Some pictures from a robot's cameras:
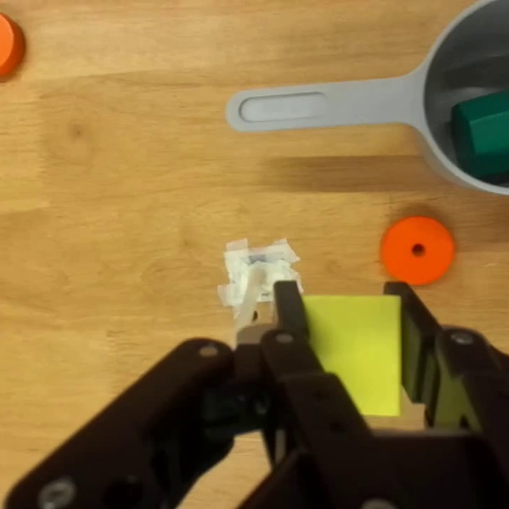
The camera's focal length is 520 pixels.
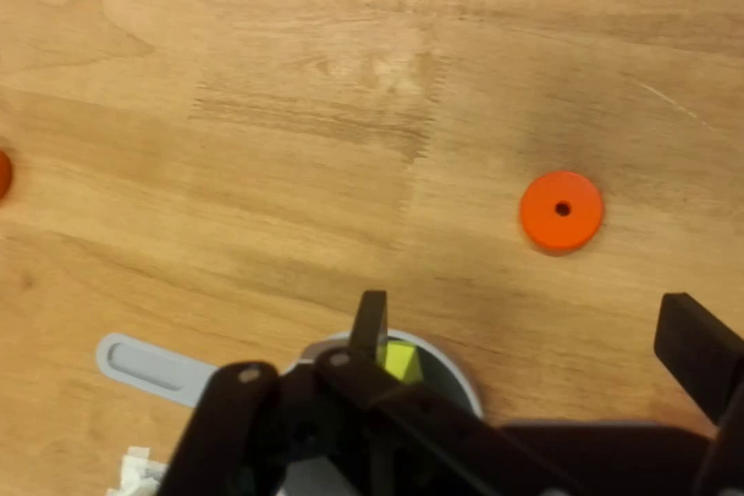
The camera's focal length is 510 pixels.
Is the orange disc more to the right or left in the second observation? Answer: Right.
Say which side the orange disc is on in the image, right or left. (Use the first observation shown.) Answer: Right.
